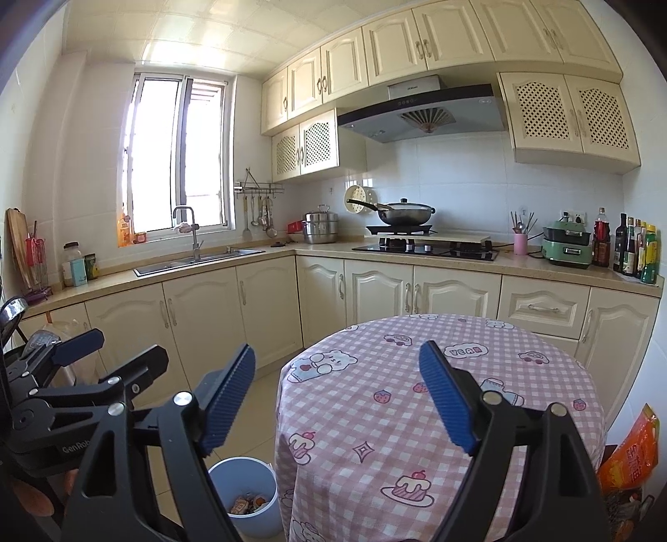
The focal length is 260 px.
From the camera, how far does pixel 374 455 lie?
0.242m

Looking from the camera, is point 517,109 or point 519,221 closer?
point 517,109

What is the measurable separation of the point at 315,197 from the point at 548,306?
194.8 centimetres

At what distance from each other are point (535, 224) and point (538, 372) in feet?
3.992

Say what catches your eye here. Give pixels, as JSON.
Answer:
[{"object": "orange packet", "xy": [630, 450]}]

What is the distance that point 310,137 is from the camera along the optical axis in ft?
5.620

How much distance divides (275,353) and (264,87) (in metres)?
2.221

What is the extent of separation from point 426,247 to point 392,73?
1007 millimetres

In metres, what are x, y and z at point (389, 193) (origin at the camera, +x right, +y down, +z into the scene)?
(0.384, -0.617, 1.743)

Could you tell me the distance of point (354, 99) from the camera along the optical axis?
1348 millimetres

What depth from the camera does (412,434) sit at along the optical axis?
0.888ft

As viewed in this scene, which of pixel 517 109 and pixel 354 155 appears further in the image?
pixel 354 155

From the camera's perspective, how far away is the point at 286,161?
1928 millimetres

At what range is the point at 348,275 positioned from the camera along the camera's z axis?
55.07 inches

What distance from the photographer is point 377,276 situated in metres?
1.274

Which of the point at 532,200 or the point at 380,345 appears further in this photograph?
the point at 532,200

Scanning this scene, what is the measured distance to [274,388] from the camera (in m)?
1.441

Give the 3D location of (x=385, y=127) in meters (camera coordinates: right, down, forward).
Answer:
(0.301, -0.932, 1.360)
